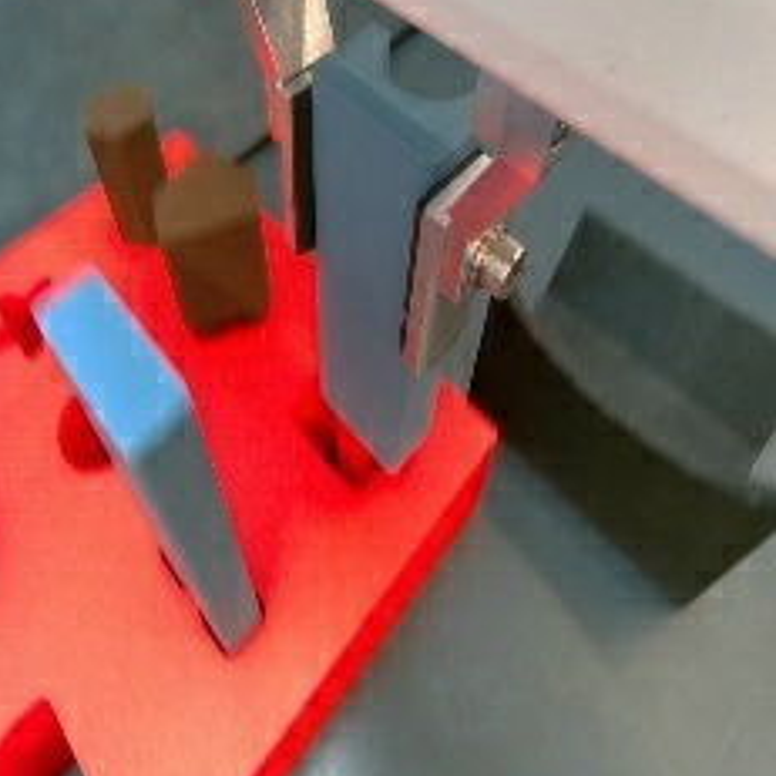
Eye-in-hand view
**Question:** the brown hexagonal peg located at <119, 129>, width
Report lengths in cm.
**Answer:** 2.8 cm

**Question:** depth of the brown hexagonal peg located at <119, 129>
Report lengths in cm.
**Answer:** 22.9 cm

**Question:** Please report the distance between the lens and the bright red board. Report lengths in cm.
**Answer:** 18.7 cm

